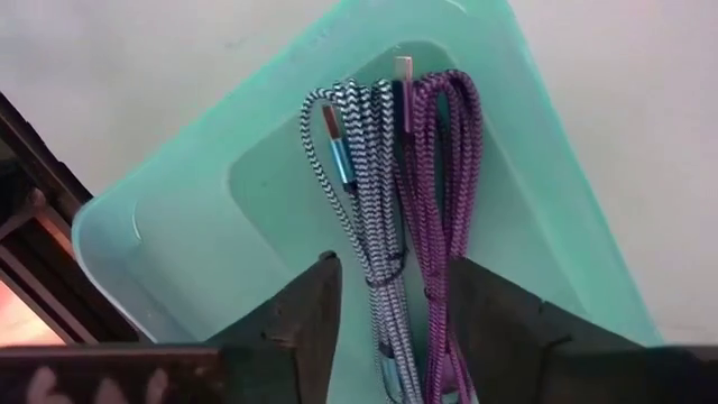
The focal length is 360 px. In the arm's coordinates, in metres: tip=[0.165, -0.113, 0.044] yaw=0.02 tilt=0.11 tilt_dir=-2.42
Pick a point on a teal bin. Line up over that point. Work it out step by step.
Teal bin: pixel (180, 225)
Spot straight below the gripper: (395, 227)
Offset right in the picture: about -0.103 m
Offset up in the picture: about -0.017 m
Picture right, in the arm's axes = (cos(yaw), sin(yaw)) = (cos(0.02), sin(0.02)) = (1.000, 0.020)
Picture up, in the arm's axes = (-sin(yaw), cos(yaw)) = (-0.020, 1.000)
Move = offset right * picture right + offset up * picture up = -0.103 * (1.000, 0.020) + (-0.017) * (-0.020, 1.000) = (-0.103, -0.019) m
Goal = tip + move = (0.165, -0.113) + (-0.103, -0.019) = (0.062, -0.132) m
Distance to move = sqrt((-0.103)^2 + (-0.019)^2) = 0.105 m
Lined up already (within 0.02 m)? 0.105 >= 0.02, so no
